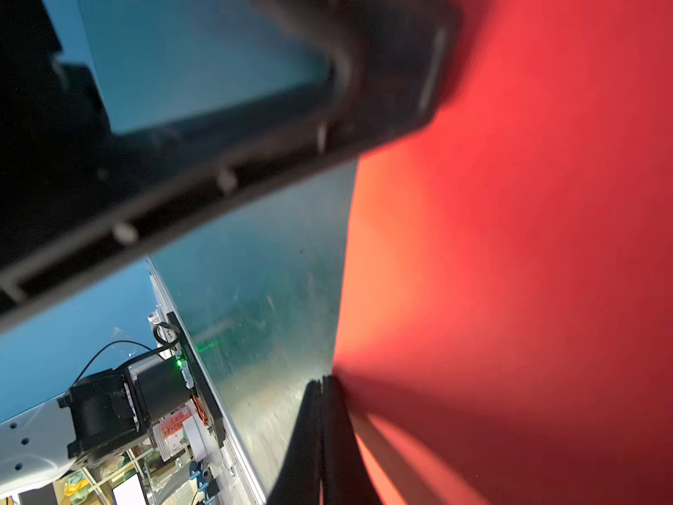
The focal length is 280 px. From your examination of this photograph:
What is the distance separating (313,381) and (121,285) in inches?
27.50

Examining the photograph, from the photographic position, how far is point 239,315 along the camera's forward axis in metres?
0.16

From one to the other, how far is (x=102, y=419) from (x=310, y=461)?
37.5 centimetres

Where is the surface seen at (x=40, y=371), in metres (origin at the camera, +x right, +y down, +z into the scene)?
(-0.626, 0.235, 0.567)

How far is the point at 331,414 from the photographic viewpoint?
0.260 feet

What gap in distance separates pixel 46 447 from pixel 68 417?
2.7 centimetres

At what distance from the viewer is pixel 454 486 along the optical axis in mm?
71

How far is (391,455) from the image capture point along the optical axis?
0.09 m

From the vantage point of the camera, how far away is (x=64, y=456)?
10.63 inches

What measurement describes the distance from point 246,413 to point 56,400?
0.24 m

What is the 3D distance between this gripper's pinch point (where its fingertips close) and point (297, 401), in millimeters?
37

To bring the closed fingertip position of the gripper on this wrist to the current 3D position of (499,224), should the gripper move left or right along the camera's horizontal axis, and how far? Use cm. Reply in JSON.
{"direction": "right", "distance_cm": 3.2}

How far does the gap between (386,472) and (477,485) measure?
1.26 inches

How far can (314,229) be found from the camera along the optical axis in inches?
3.13

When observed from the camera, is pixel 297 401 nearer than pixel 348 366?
No

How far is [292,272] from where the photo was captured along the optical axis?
0.10 metres

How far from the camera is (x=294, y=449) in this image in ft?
0.23

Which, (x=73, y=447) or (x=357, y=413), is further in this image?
(x=73, y=447)

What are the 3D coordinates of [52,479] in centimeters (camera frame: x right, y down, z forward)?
(-27.1, 20.1, 26.3)

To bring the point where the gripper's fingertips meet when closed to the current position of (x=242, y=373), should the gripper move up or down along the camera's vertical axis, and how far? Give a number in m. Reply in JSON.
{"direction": "down", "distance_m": 0.033}

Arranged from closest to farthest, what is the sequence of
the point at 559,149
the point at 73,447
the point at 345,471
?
the point at 559,149 → the point at 345,471 → the point at 73,447

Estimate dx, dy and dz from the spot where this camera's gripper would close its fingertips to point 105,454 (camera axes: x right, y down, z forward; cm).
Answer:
(-24.1, 15.9, 20.3)

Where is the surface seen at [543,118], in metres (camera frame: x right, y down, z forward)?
(0.024, -0.015, 0.034)

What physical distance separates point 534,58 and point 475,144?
0.036 ft

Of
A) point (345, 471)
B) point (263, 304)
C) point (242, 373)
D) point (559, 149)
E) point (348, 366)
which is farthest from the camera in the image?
point (242, 373)

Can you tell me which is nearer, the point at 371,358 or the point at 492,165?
the point at 492,165

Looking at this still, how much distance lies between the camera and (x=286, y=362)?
0.12 metres
